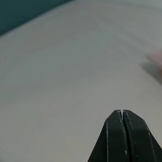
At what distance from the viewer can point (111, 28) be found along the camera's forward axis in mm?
839

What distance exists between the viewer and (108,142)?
0.081 meters

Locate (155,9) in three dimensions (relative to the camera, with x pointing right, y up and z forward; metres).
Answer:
(0.306, 0.297, 0.921)

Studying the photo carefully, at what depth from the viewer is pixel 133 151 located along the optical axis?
2.95 inches

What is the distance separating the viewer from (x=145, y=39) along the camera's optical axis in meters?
0.767

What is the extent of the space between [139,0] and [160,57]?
0.525 m

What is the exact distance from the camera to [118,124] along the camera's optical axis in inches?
3.55

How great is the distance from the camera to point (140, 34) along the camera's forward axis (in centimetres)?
79.2

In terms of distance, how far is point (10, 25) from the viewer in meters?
0.919

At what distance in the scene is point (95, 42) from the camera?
789 mm

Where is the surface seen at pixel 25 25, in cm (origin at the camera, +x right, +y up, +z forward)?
(-21.6, 21.8, 92.3)

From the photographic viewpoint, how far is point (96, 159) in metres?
0.076

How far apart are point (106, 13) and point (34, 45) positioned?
324 millimetres

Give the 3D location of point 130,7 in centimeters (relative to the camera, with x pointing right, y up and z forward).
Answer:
(21.0, 31.1, 95.4)

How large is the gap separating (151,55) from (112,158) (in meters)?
0.516

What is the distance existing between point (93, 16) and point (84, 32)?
5.12 inches
